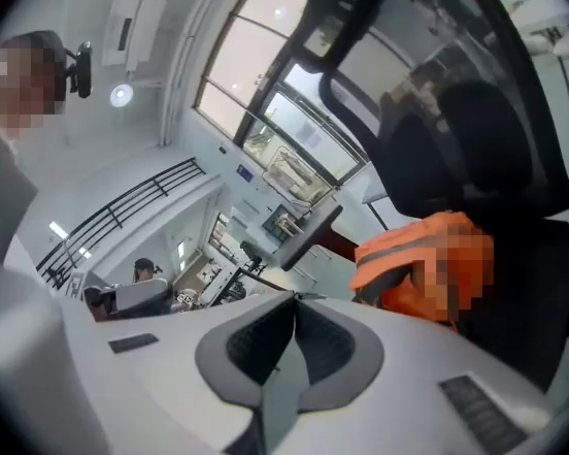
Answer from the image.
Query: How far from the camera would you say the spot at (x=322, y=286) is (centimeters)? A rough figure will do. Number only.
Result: 143
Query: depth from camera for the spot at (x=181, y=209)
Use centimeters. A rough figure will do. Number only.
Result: 326
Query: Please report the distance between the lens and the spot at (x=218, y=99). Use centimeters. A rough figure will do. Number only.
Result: 298
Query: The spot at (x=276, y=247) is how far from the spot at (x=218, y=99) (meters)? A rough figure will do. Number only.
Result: 4.13
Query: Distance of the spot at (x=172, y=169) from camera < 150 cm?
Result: Nope
